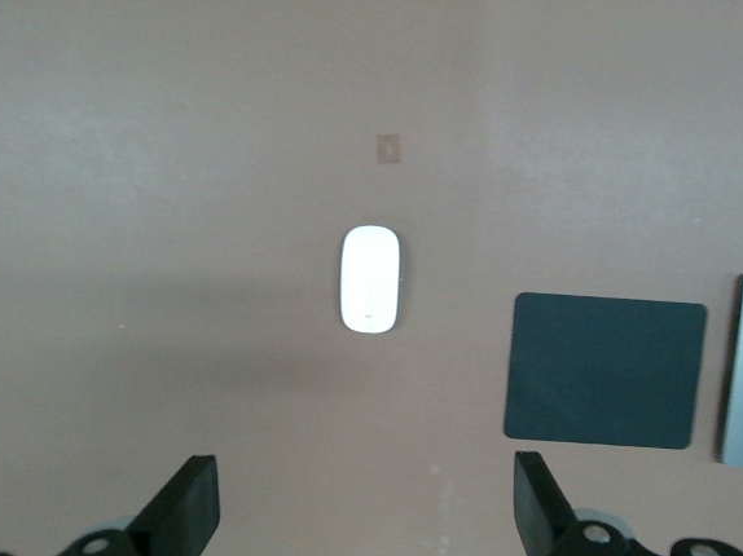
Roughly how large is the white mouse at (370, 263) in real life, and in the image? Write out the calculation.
True size ~ 11.3 cm
Edge pixels: (370, 225), (370, 332)
Size in pixels = 332 - 225 = 107 px
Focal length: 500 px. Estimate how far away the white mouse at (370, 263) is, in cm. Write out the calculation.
Distance from the camera = focal length * true size / size in pixels = 500 * 11.3 / 107 = 52.8 cm
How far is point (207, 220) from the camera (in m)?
0.529
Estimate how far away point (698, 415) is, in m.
0.543
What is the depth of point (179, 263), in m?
0.535
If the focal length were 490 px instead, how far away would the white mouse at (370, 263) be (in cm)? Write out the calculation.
Distance from the camera = focal length * true size / size in pixels = 490 * 11.3 / 107 = 51.7 cm
